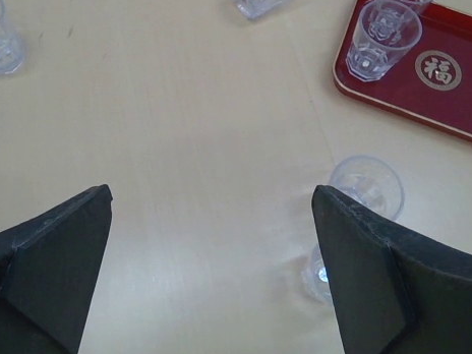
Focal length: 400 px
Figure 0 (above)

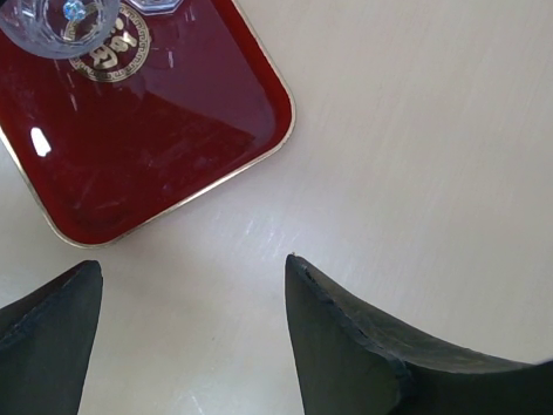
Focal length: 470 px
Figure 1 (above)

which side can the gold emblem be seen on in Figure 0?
right
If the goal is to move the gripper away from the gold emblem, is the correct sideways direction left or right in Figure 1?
right
